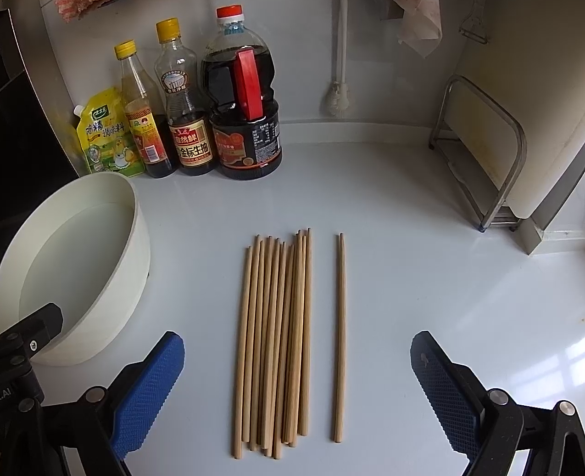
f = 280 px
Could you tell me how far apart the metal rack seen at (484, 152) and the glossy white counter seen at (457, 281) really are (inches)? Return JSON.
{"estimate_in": 7.6}
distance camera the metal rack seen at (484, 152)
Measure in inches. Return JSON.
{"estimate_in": 12.8}
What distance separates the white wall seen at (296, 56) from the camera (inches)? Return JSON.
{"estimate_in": 14.7}
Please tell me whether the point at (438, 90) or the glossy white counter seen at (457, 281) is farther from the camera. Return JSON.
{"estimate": "point at (438, 90)"}
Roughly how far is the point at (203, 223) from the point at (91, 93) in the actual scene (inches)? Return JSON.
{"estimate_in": 13.6}
